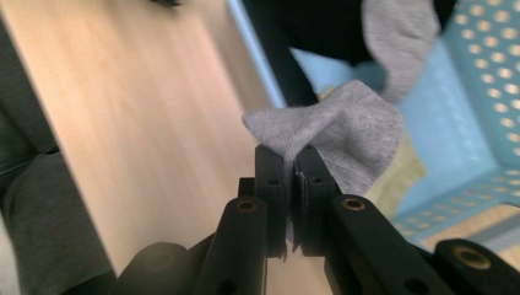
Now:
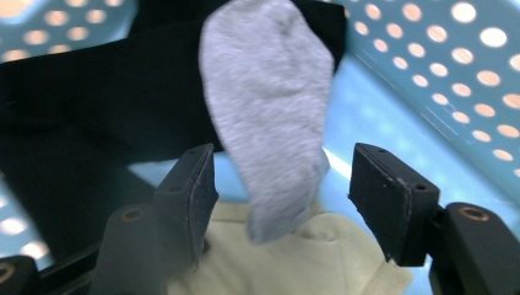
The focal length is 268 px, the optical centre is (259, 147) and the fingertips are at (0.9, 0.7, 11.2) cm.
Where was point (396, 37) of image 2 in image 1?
[481, 30]
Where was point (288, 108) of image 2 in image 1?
[410, 44]
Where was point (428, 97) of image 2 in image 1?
[478, 75]
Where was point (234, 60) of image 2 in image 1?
[391, 5]
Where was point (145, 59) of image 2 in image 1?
out of view
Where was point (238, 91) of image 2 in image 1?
[387, 23]
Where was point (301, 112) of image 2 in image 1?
[415, 49]
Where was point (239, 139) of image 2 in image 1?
[378, 50]
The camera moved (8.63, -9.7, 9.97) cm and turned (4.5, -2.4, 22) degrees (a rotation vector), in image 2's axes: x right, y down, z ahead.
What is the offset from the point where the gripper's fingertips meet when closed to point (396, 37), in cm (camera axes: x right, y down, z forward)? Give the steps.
In image 1: (481, 30)
Lens distortion: small
With the camera's turn undone = (481, 30) rotated by (-4.5, 2.4, -22) degrees = (434, -24)
Shift in y = -24 - 37 = -61 px
Pixels from centre = -24 - 147 = -171 px
Depth = (focal length * move down - pixels from centre * move ahead) / shift = (268 * (-9.7) - (-171) * 9.97) / (-61) = (-2599.6 - (-1704.87)) / (-61) = -894.73 / (-61) = 14.7 cm
Right of the camera = (x - centre x) * depth / focal length = (396 - 259) * 14.7 / 268 = 7.5 cm
Down from the camera = (y - centre y) * depth / focal length = (37 - 147) * 14.7 / 268 = -6.0 cm
Offset = (right, down, depth) - fingertips = (7.5, -6.0, 14.7) - (0.9, 0.7, 11.2) = (6.6, -6.7, 3.5) cm
Between the fingers? no
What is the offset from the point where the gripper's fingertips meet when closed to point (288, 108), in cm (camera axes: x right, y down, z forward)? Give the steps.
In image 1: (410, 44)
Lens distortion: small
With the camera's turn undone = (410, 44) rotated by (-4.5, 2.4, -22) degrees = (374, 15)
Shift in y = 15 - 108 = -93 px
Pixels from centre = 15 - 147 = -132 px
Depth = (focal length * move down - pixels from centre * move ahead) / shift = (268 * (-9.7) - (-132) * 9.97) / (-93) = (-2599.6 - (-1316.04)) / (-93) = -1283.56 / (-93) = 13.8 cm
Right of the camera = (x - centre x) * depth / focal length = (288 - 259) * 13.8 / 268 = 1.5 cm
Down from the camera = (y - centre y) * depth / focal length = (108 - 147) * 13.8 / 268 = -2.0 cm
Offset = (right, down, depth) - fingertips = (1.5, -2.0, 13.8) - (0.9, 0.7, 11.2) = (0.6, -2.7, 2.6) cm
Between the fingers? no
